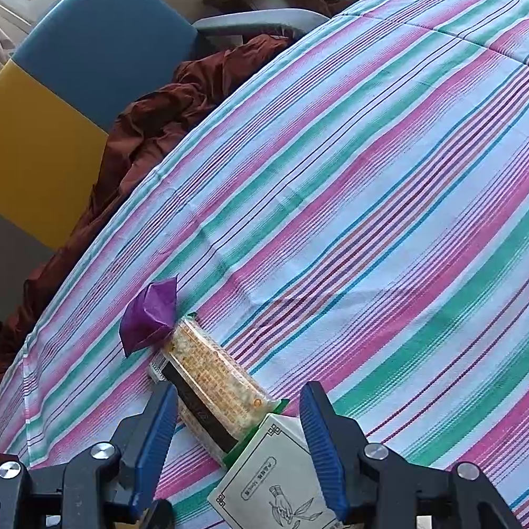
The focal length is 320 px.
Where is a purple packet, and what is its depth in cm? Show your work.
Pixel: (149, 318)
Opposite edges: (140, 291), (161, 341)
Span in pixels = sqrt((161 - 140)**2 + (341 - 291)**2) = 54 px
Physical span ~ 4.1 cm
Depth = focal length * physical span / span in pixels = 320 * 4.1 / 54 = 24.3 cm
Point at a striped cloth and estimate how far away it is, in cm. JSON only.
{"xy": [422, 218], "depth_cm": 16.5}
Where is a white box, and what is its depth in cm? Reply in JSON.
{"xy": [269, 497], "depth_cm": 11.1}
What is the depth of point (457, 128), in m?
0.162
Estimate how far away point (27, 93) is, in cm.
58.7
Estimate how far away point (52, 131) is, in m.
0.673
